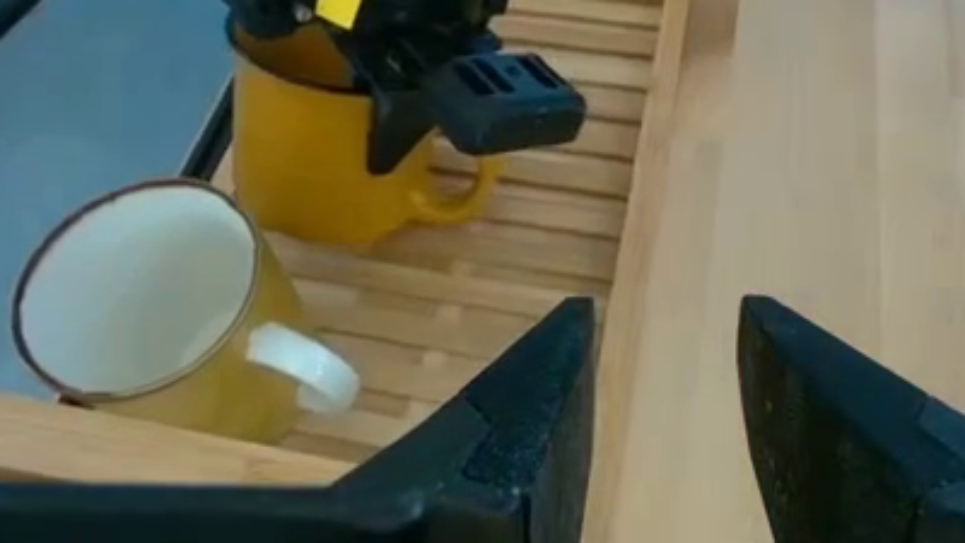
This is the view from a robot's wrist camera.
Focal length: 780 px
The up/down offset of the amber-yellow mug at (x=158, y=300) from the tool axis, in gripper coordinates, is 8.9 cm down.
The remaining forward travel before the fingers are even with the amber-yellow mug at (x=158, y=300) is 17.3 cm.
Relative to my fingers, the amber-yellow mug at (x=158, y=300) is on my left.
